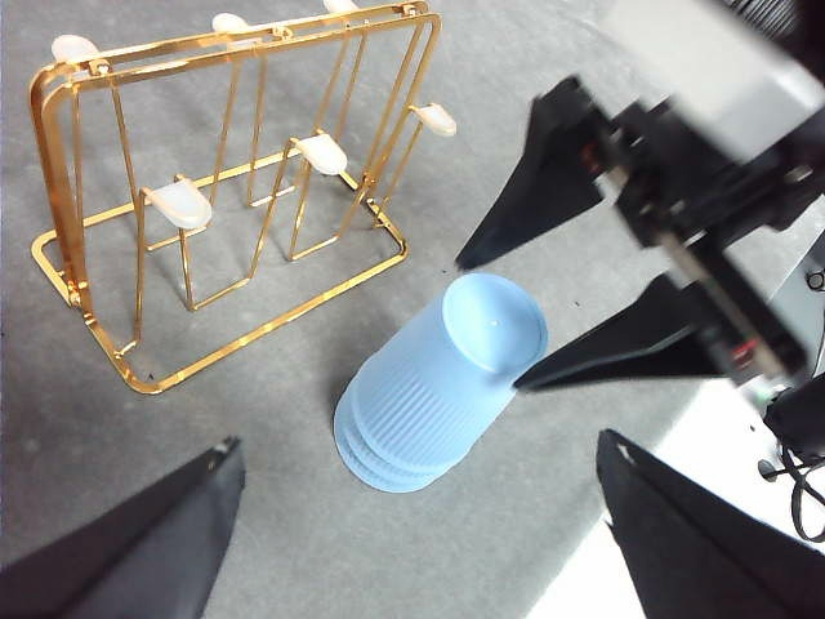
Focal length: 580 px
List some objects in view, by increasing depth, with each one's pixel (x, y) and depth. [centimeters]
1. gold wire cup rack: [178, 210]; 25.2 cm
2. light blue plastic cup: [417, 406]; 28.9 cm

